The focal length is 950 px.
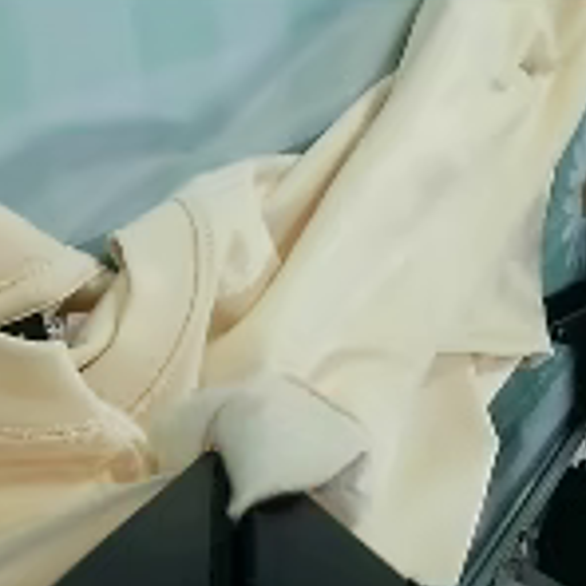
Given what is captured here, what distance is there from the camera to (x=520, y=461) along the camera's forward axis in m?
0.668

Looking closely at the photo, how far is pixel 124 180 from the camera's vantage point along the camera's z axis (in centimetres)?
27.3

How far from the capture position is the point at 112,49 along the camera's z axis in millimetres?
261

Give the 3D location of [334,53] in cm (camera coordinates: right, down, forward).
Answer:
(1.5, -8.9, 35.9)

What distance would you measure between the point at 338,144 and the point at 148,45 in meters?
0.097

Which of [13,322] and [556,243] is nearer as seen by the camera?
[13,322]

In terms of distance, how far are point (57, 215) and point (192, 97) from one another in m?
0.065

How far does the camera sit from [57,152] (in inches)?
9.80

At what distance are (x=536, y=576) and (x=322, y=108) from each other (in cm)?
42.2

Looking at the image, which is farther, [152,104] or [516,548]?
[516,548]

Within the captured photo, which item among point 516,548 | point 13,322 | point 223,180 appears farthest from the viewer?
point 516,548

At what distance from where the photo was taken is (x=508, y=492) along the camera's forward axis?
0.657 m

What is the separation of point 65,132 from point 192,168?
0.056 m

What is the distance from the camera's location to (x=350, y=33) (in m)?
0.367

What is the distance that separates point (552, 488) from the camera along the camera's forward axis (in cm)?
69.9

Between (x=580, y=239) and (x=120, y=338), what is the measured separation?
517 millimetres

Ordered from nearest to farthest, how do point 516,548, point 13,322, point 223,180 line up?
point 13,322 → point 223,180 → point 516,548

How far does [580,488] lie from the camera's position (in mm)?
698

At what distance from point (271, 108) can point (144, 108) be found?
66 millimetres

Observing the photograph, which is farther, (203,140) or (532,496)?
(532,496)

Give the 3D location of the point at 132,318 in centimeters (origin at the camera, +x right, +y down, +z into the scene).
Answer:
(-4.4, 0.7, 25.7)

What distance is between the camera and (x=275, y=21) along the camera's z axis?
1.061 ft

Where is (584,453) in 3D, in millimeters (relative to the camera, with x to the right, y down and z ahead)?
(232, 128, 765)
